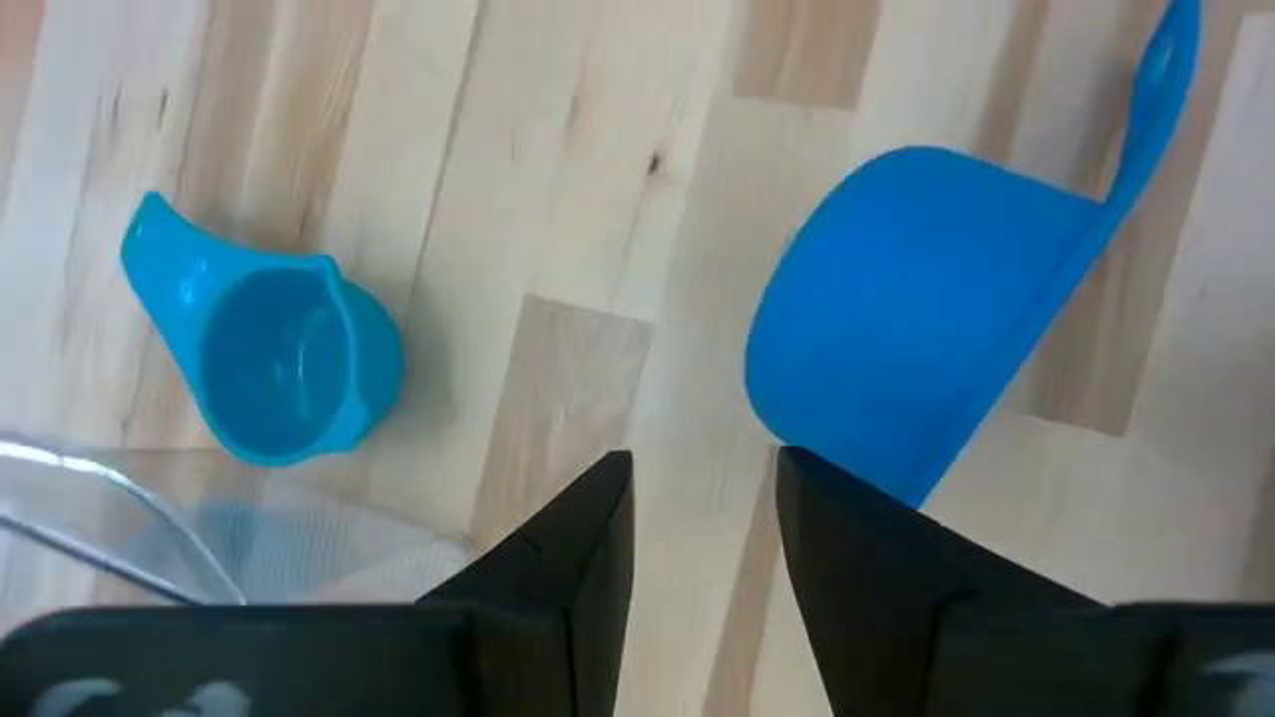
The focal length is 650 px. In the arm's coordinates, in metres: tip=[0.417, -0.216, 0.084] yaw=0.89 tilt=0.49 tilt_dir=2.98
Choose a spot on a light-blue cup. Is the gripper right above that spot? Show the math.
Light-blue cup: at (285, 345)
Where the gripper would land: (753, 449)
Error right in the image ≈ -0.159 m
Error up in the image ≈ 0.034 m
Image right, in the arm's axes = (cos(yaw), sin(yaw)) = (cos(0.89), sin(0.89)) = (0.629, 0.777)
Image up, in the arm's axes = (-sin(yaw), cos(yaw)) = (-0.777, 0.629)
Move = error right * image right + error up * image up = -0.159 * (0.629, 0.777) + 0.034 * (-0.777, 0.629) = (-0.126, -0.102) m
Goal = tip + move = (0.417, -0.216) + (-0.126, -0.102) = (0.291, -0.318) m
Distance to move = sqrt((-0.126)^2 + (-0.102)^2) = 0.162 m
Lined up (within 0.02 m)? 0.162 >= 0.02, so no
